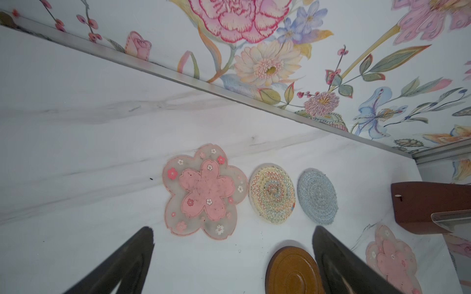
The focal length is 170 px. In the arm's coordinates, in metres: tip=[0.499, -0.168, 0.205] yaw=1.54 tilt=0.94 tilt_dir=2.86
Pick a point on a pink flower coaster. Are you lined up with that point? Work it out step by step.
Pink flower coaster: at (206, 185)
Spot straight below the gripper: (191, 229)
Error right in the picture ≈ 0.020 m
Error up in the picture ≈ 0.066 m
Picture right, in the arm's axes = (cos(yaw), sin(yaw)) = (cos(1.54), sin(1.54)) = (0.031, 1.000)
Picture up, in the arm's axes = (-sin(yaw), cos(yaw)) = (-1.000, 0.031)
Move = error right × picture right + error up × picture up = 0.020 × (0.031, 1.000) + 0.066 × (-1.000, 0.031) = (-0.065, 0.022) m
Goal = tip + move = (0.499, -0.168) + (-0.065, 0.022) = (0.434, -0.146) m
Length of the move = √((-0.065)² + 0.022²) = 0.069 m
Lined up (within 0.02 m)? 0.069 ≥ 0.02, so no
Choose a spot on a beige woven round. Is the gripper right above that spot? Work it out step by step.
Beige woven round: at (272, 197)
Spot straight below the gripper: (191, 229)
Error right in the picture ≈ 0.150 m
Error up in the picture ≈ 0.051 m
Picture right, in the arm's axes = (cos(yaw), sin(yaw)) = (cos(1.54), sin(1.54)) = (0.031, 1.000)
Picture up, in the arm's axes = (-sin(yaw), cos(yaw)) = (-1.000, 0.031)
Move = error right × picture right + error up × picture up = 0.150 × (0.031, 1.000) + 0.051 × (-1.000, 0.031) = (-0.046, 0.152) m
Goal = tip + move = (0.499, -0.168) + (-0.046, 0.152) = (0.453, -0.016) m
Length of the move = √((-0.046)² + 0.152²) = 0.159 m
Lined up (within 0.02 m)? 0.159 ≥ 0.02, so no
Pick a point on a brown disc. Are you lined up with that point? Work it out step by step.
Brown disc: at (293, 277)
Spot straight below the gripper: (191, 229)
Error right in the picture ≈ 0.177 m
Error up in the picture ≈ -0.071 m
Picture right, in the arm's axes = (cos(yaw), sin(yaw)) = (cos(1.54), sin(1.54)) = (0.031, 1.000)
Picture up, in the arm's axes = (-sin(yaw), cos(yaw)) = (-1.000, 0.031)
Move = error right × picture right + error up × picture up = 0.177 × (0.031, 1.000) + (-0.071) × (-1.000, 0.031) = (0.076, 0.175) m
Goal = tip + move = (0.499, -0.168) + (0.076, 0.175) = (0.575, 0.007) m
Length of the move = √(0.076² + 0.175²) = 0.191 m
Lined up (within 0.02 m)? 0.191 ≥ 0.02, so no
